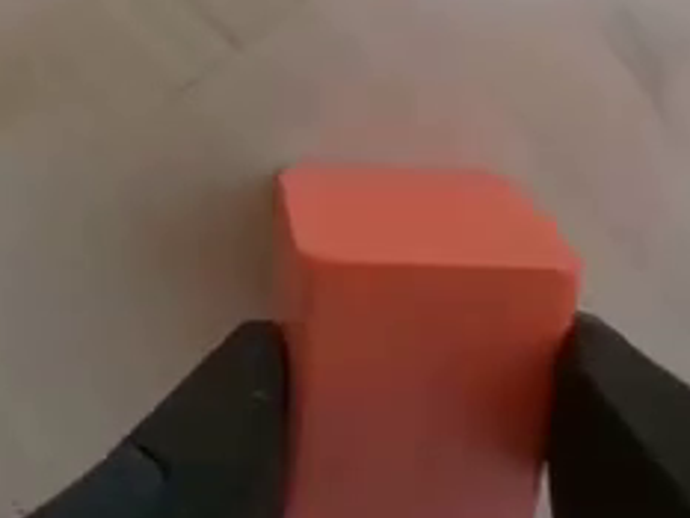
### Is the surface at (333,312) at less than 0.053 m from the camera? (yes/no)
No

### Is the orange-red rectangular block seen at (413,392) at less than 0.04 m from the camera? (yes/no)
No

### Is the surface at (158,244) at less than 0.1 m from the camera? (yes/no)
No

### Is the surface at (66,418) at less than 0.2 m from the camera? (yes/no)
Yes

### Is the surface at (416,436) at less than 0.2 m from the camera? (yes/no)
Yes

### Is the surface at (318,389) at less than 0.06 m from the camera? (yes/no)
No

